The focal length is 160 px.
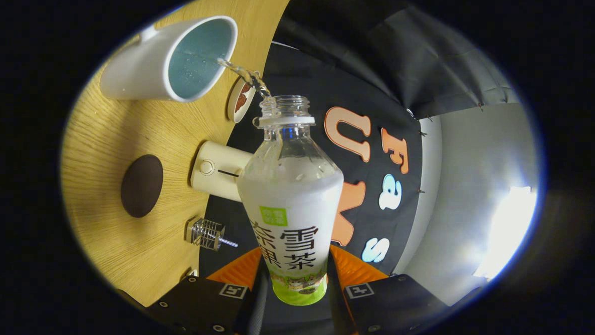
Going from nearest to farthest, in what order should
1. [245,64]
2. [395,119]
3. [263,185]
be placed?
[263,185]
[245,64]
[395,119]

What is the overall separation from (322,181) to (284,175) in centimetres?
1.7

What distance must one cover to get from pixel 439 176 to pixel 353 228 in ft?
6.20

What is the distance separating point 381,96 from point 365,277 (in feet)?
3.79

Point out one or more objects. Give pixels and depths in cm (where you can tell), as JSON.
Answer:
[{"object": "dial", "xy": [207, 167], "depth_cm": 30.0}, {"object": "white cup", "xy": [169, 59]}, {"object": "pin", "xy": [206, 233]}, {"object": "uncapped clear bottle", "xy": [290, 190]}, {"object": "dark brown round coaster", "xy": [142, 186]}, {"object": "wooden table", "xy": [124, 240]}]

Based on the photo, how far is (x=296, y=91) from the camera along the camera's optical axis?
0.68 m

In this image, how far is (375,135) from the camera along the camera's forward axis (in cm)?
81.7

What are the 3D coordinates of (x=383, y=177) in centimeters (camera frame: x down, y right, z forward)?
(5.5, 45.9, 79.6)

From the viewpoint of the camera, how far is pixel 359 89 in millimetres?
819

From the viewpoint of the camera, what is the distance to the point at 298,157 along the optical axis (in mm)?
78

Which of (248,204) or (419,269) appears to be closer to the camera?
(248,204)

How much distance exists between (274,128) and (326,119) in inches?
26.84

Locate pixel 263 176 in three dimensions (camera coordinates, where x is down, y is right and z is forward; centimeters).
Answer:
(0.5, -1.5, 7.2)

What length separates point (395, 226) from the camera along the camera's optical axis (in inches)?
31.91

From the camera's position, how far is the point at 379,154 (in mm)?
808

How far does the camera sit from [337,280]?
0.246ft

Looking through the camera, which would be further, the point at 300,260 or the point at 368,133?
the point at 368,133

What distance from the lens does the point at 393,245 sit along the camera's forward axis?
79.9 cm
